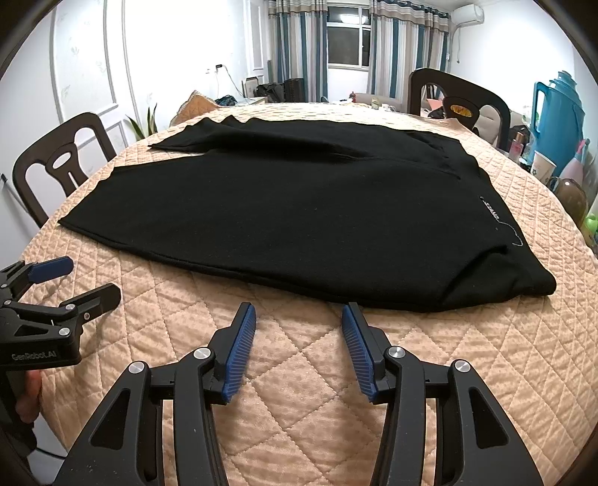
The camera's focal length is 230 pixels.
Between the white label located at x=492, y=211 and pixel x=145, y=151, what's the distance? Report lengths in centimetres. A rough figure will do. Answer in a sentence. The straight-line distance between the white label located at x=492, y=211 and pixel x=145, y=151 is 52 cm.
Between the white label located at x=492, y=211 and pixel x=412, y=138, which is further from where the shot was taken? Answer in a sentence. Looking at pixel x=412, y=138 and the white label located at x=492, y=211, the one further back is pixel x=412, y=138.
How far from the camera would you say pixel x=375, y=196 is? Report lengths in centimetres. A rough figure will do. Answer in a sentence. The z-distance from the camera to pixel x=375, y=196 is 17 cm.
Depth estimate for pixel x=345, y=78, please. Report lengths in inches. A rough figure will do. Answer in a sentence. From the viewpoint of this photo, pixel x=345, y=78 is 125 in away.
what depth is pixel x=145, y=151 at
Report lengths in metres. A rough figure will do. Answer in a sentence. Pixel x=145, y=151 is at a depth of 0.33 m.
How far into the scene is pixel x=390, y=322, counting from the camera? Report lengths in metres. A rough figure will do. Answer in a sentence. Pixel x=390, y=322 appears at a camera distance of 0.11 m.
